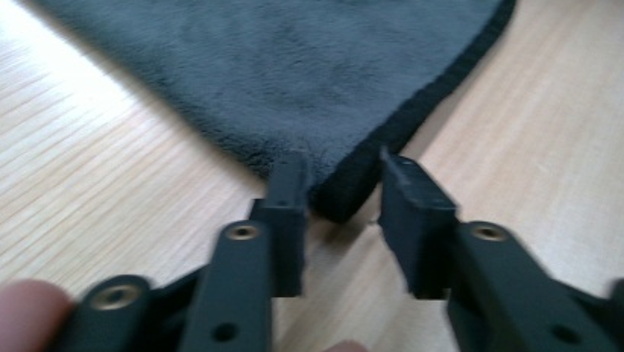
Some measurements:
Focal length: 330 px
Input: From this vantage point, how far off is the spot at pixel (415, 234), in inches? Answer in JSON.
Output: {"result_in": 2.9}
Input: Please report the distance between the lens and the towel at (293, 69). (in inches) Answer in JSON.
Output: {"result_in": 5.8}
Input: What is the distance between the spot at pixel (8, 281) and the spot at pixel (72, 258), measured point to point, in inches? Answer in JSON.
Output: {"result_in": 0.7}
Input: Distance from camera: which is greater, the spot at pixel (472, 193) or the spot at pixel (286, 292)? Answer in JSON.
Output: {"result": "spot at pixel (472, 193)"}
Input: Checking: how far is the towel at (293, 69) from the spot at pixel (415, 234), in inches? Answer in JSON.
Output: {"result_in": 4.0}
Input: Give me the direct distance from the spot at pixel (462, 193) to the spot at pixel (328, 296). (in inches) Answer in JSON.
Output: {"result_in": 2.6}
